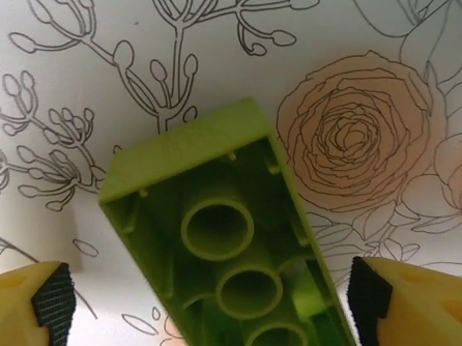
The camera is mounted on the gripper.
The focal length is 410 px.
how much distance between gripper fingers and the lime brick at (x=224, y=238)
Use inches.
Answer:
0.8in
